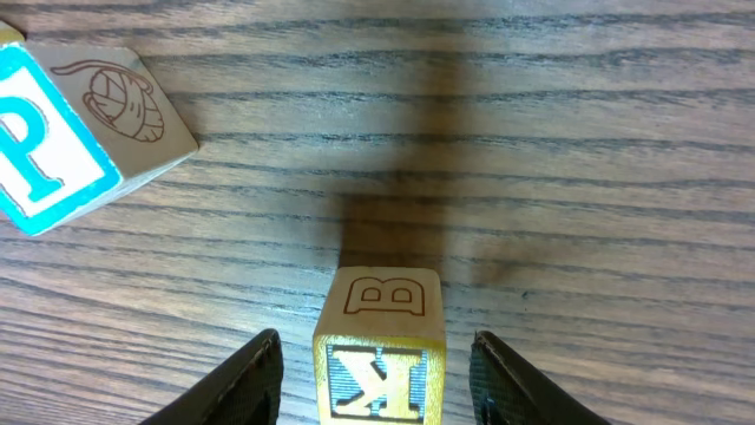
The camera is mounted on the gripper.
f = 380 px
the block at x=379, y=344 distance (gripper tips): 1.7 cm.
